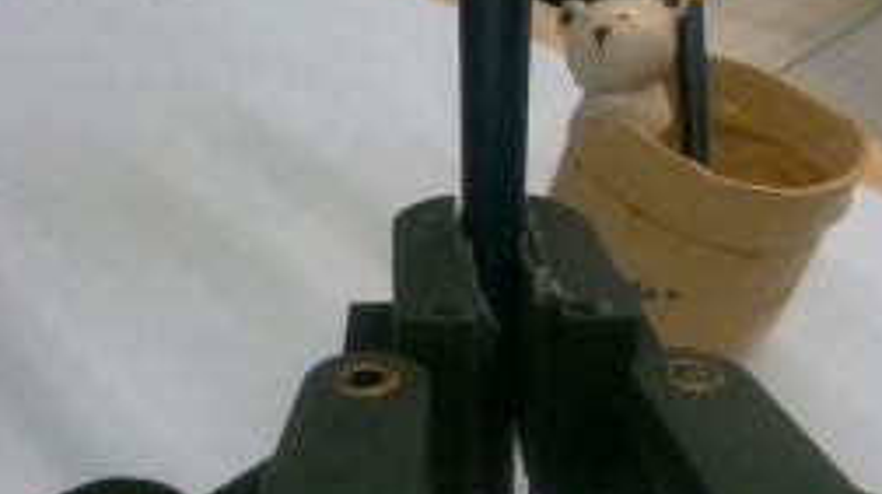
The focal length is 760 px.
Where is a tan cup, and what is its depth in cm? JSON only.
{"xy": [712, 229], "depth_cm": 18.9}
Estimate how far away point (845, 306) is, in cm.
27.2
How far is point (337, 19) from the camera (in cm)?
41.6
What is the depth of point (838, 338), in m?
0.26
